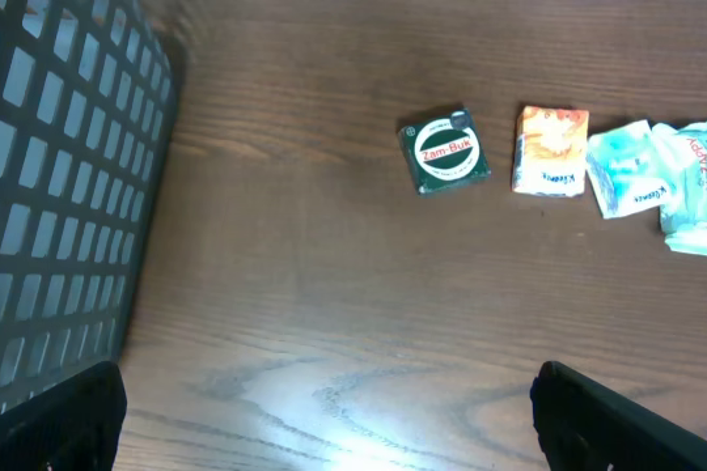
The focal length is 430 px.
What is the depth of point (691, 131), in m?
0.355
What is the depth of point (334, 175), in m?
0.401
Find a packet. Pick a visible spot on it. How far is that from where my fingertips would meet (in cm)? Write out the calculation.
Where the fingertips would meet: at (319, 387), depth ≈ 9.5 cm
Packet: at (701, 215), depth ≈ 34.1 cm
Forward = object depth - fingertip depth = 34.1 - 9.5 = 24.6 cm
Right of the fingertips ≈ 30.7 cm
Down from the fingertips ≈ -5.1 cm
Total distance = √(forward² + right² + down²) = √(24.6² + 30.7² + (-5.1)²) = 39.7 cm
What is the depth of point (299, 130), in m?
0.409
